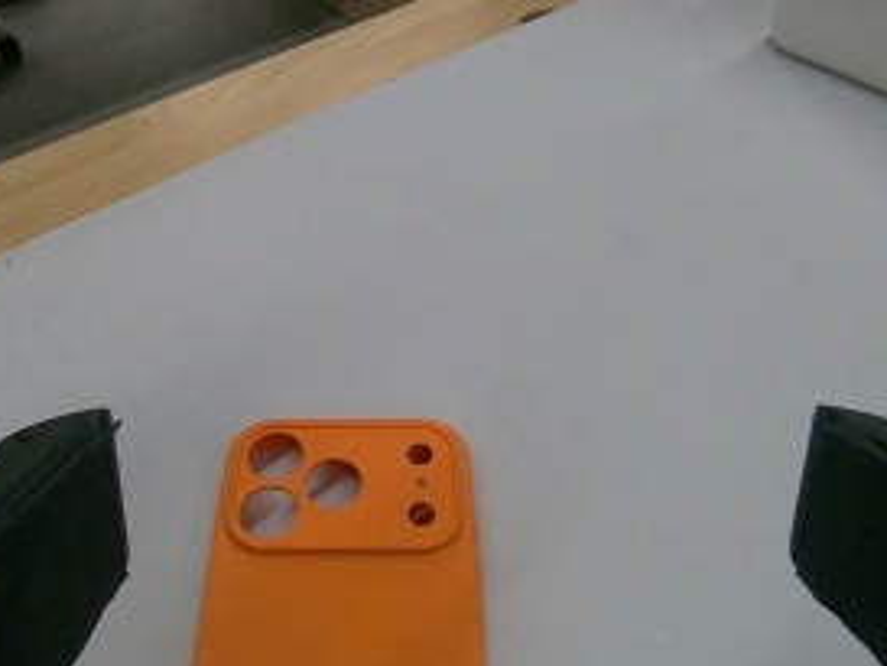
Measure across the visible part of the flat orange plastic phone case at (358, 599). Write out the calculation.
Physical size ≈ 7.5 cm
Edge pixels: (203, 599), (482, 599)
Apparent size = 482 - 203 = 279 px
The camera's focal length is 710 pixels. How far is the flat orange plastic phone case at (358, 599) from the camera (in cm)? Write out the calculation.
Depth = focal length · physical size / apparent size = 710 · 7.5 / 279 = 19.1 cm
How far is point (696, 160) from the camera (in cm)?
32.5
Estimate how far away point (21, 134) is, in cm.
141.4
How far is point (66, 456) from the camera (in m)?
0.08
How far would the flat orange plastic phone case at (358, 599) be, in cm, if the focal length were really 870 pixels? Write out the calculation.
Depth = focal length · physical size / apparent size = 870 · 7.5 / 279 = 23.4 cm
